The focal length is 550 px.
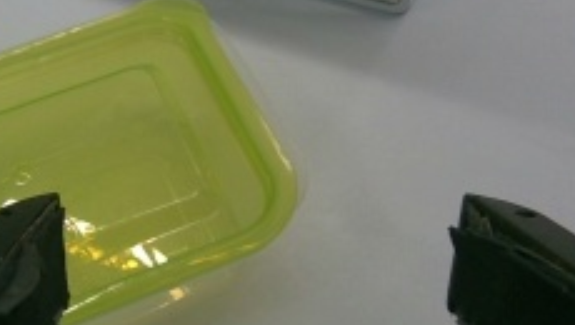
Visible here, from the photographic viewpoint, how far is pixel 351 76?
252 mm

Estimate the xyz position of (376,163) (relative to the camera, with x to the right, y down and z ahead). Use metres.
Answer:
(0.034, 0.001, 0.223)

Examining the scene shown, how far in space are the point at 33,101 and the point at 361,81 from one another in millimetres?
139

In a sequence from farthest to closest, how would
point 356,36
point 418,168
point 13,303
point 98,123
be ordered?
point 356,36 > point 418,168 > point 98,123 > point 13,303

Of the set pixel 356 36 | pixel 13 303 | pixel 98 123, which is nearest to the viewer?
pixel 13 303

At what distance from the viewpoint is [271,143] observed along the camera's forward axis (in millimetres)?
165

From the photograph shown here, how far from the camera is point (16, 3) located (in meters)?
0.282

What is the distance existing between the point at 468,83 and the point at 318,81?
0.064 meters

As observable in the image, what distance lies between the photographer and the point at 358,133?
232 millimetres

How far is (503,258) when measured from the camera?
0.281ft

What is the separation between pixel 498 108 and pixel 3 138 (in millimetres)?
195

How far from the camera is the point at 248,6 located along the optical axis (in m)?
0.280

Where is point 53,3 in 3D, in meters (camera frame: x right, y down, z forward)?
(-0.125, -0.086, 0.282)

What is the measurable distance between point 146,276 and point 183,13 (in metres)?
0.104

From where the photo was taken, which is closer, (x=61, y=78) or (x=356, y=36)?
(x=61, y=78)

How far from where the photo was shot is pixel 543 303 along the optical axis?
0.255 ft

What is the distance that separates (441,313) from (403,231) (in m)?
0.032

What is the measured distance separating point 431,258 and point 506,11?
0.457 feet

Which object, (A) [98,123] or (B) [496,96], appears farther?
(B) [496,96]

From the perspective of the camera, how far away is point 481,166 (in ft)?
0.735

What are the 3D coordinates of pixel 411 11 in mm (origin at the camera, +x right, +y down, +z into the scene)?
(58, -72, 276)

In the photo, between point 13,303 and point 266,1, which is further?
point 266,1

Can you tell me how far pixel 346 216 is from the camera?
0.684 ft
